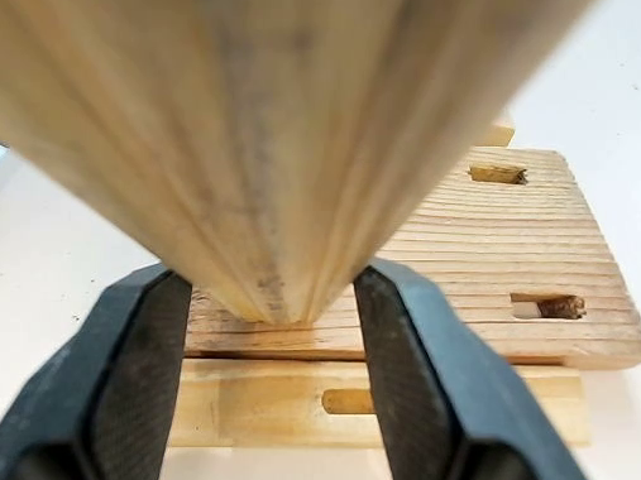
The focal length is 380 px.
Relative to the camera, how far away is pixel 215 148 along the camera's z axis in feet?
0.170

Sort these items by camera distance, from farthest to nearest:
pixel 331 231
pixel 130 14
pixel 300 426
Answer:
pixel 300 426 → pixel 331 231 → pixel 130 14

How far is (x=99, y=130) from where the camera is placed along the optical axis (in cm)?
4.8

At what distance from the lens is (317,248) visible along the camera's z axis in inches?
2.79

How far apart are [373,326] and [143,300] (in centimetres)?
4.7

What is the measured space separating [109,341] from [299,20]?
0.056m

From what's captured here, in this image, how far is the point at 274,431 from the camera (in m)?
0.147

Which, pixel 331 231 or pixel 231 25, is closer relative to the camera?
pixel 231 25

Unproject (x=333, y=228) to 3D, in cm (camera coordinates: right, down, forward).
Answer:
(0.2, -0.2, 6.7)

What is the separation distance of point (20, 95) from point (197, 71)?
0.021m

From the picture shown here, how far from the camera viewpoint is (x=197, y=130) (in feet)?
0.162

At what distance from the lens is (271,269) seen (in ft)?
0.245

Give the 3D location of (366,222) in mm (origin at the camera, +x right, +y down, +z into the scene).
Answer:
(8, -3, 69)

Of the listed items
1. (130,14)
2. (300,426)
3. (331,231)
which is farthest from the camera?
(300,426)

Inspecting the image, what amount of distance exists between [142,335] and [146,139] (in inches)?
1.44

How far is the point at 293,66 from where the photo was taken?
45 mm

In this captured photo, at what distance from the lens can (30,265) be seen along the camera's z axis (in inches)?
7.89

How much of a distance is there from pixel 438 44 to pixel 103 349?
0.215ft

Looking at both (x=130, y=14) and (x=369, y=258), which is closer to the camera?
(x=130, y=14)

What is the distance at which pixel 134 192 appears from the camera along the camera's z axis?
0.058 meters

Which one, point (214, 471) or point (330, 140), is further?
point (214, 471)

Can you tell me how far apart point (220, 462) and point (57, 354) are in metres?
0.131

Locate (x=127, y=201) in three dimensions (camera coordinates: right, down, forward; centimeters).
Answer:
(-3.1, -0.6, 5.9)
